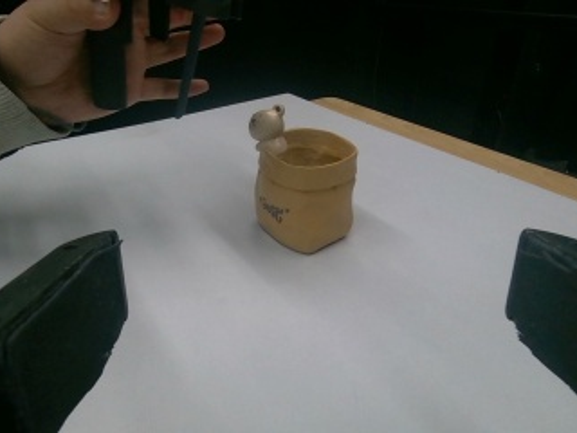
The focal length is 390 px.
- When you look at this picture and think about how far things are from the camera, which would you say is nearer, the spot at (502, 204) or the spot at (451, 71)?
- The spot at (502, 204) sits closer.
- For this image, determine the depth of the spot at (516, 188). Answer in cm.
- Depth: 40.1 centimetres.
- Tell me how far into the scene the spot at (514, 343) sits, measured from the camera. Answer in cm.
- I'd say 23.9 centimetres.
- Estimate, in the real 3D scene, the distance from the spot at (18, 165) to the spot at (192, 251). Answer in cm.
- Straight line: 29.1 centimetres.
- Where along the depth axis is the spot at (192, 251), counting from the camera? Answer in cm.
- It's about 31.5 centimetres away.
